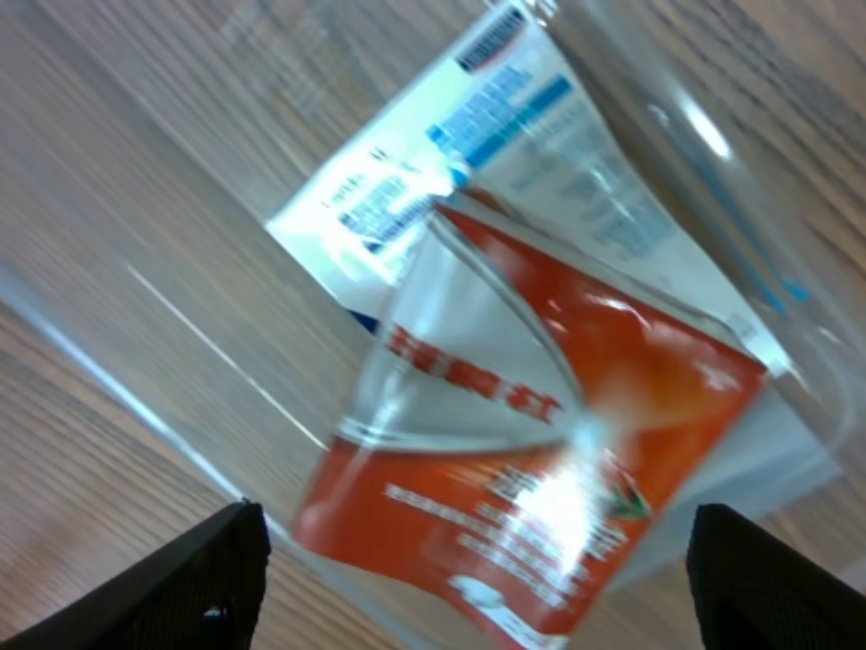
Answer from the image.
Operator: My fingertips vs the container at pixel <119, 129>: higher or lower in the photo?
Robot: In the photo, the fingertips appear lower than the container at pixel <119, 129>.
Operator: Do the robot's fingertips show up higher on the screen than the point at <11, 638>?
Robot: Yes.
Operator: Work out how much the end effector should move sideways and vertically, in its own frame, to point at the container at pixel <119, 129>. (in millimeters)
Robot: The gripper should go 130 mm left and 47 mm up.
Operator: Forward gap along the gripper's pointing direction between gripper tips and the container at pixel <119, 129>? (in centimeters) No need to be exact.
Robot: Roughly 15 cm ahead of the tips.
